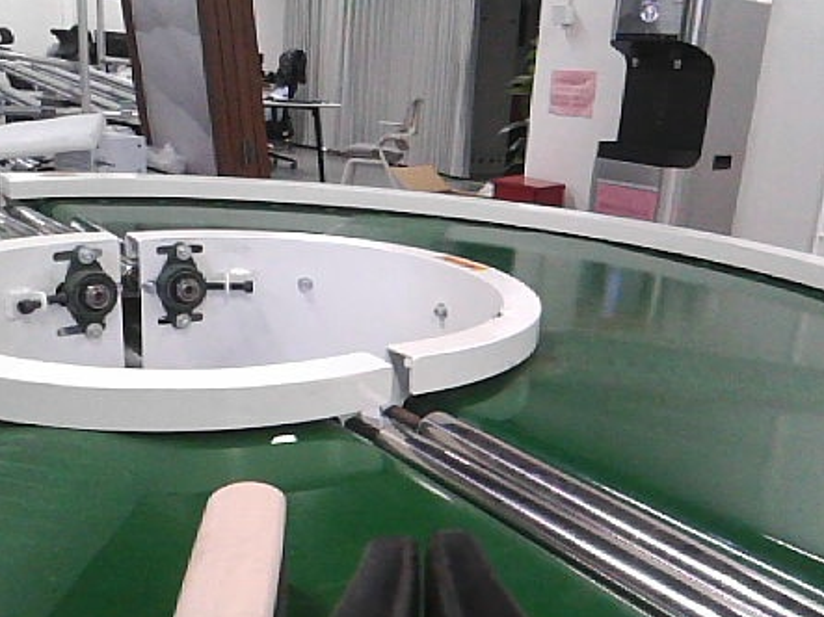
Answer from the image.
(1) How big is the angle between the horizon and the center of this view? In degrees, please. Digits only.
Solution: 15
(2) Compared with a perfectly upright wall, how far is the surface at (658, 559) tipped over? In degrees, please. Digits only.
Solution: 89
